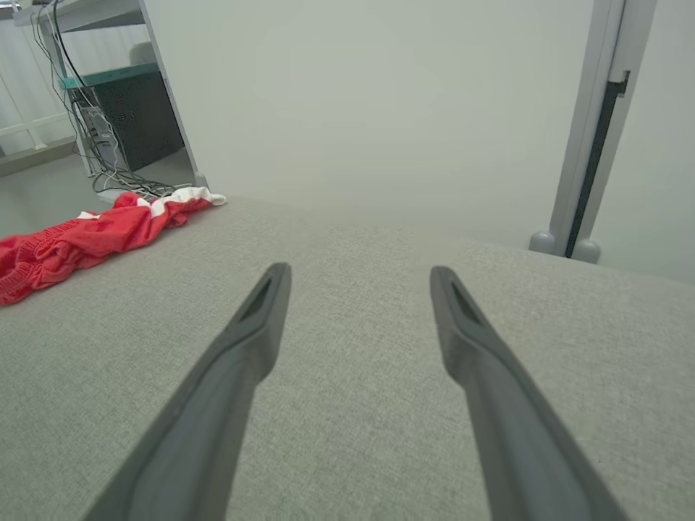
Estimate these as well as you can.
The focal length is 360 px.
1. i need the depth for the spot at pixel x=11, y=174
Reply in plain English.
It's 246.2 cm away.
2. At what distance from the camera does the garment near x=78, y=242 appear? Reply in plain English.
Maybe 38.6 cm.
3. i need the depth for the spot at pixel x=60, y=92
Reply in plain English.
Depth: 178.3 cm.
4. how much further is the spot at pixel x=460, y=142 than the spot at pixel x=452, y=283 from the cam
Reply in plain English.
Approximately 50.5 cm.
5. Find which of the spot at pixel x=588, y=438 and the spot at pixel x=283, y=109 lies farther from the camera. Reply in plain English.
It would be the spot at pixel x=283, y=109.
